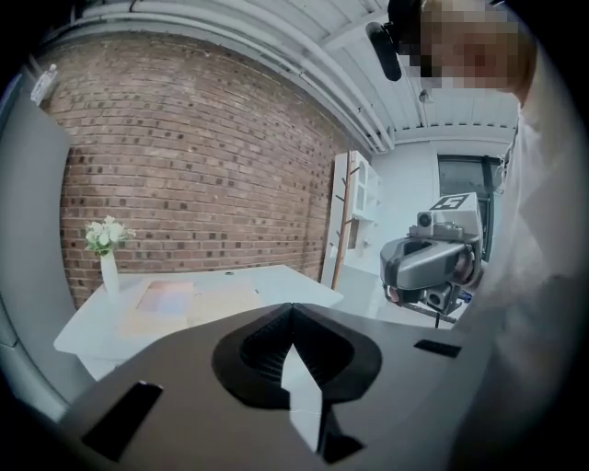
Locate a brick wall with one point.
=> column 203, row 166
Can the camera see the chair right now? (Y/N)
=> N
